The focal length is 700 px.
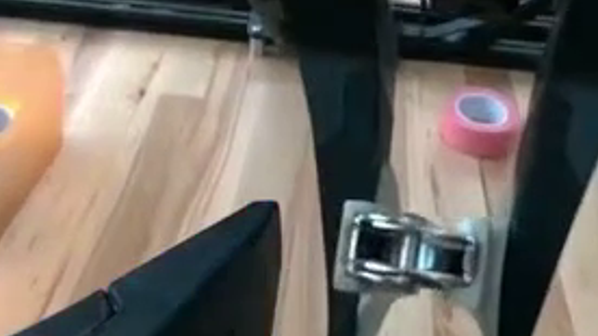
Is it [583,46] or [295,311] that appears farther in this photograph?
[295,311]

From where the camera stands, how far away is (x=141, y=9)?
2.196 feet

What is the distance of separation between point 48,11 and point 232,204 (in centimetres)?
29.6

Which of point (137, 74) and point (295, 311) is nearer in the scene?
point (295, 311)

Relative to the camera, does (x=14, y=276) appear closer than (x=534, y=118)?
No

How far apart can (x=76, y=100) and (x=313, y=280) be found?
25.8cm

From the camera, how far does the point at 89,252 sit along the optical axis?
46.2cm

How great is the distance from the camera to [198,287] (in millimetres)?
79

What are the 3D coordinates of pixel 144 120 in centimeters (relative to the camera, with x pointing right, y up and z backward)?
(-11.8, 3.8, -56.9)

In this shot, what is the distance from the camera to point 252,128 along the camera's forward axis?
56.5cm

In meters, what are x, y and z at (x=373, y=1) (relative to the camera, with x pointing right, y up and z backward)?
(0.013, 0.030, -0.123)

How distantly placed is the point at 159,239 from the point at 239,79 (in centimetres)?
19.5

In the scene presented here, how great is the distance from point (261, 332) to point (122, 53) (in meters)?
0.576

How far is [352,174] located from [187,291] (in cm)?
5.5

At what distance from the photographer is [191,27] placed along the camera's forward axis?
2.203 ft

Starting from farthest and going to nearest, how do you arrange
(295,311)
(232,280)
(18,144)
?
(18,144) > (295,311) > (232,280)

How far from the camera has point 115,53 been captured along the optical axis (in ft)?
2.102

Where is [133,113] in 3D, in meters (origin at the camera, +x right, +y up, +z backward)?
(-0.127, 0.043, -0.573)

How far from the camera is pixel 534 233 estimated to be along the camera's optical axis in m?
0.121

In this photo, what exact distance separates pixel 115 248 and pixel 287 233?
0.107 meters

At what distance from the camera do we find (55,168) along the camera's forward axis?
1.710ft

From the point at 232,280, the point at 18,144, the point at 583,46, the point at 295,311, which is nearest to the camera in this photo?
the point at 232,280

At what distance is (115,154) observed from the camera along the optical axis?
535mm
